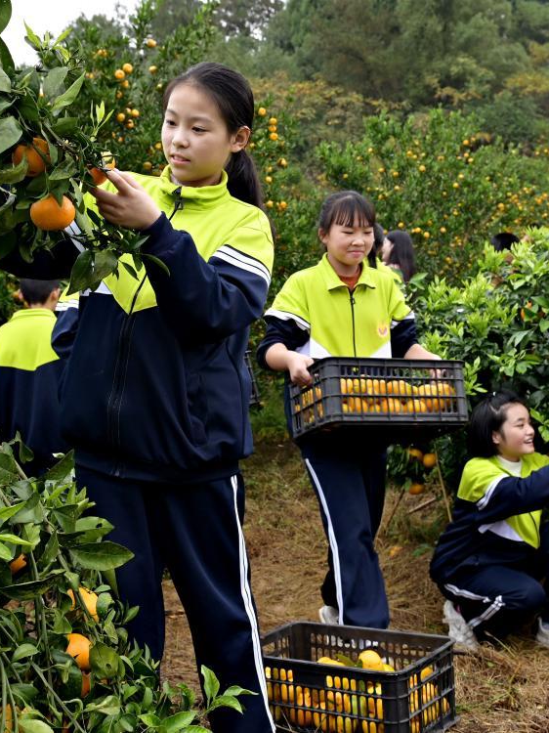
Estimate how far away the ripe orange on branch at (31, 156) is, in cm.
151.2
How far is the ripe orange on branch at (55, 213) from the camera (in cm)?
154.3
